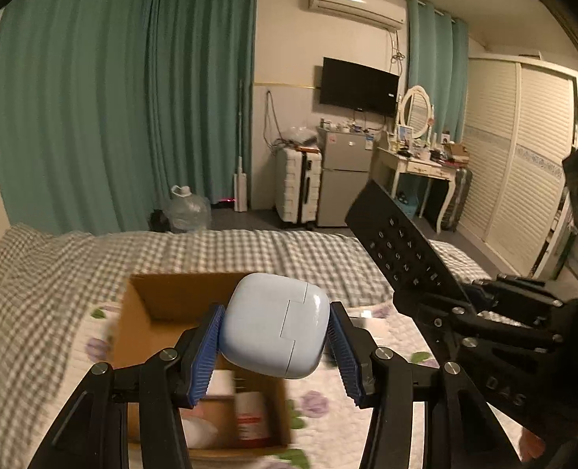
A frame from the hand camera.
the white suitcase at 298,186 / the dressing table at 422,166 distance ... 106 centimeters
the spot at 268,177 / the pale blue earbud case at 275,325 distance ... 211 centimeters
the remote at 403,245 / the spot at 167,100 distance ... 219 centimeters
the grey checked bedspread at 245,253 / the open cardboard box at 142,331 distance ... 25 centimeters
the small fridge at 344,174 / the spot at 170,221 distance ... 131 centimeters
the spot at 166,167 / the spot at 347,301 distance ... 207 centimeters
